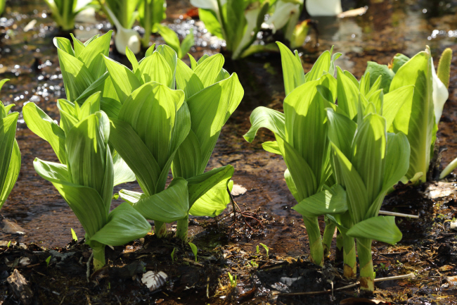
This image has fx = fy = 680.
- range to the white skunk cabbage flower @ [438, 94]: 128.8 cm
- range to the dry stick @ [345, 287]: 100.2 cm
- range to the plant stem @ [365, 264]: 98.1 cm
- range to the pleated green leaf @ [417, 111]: 123.3 cm
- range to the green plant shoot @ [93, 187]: 95.8 cm
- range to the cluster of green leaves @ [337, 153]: 89.9 cm
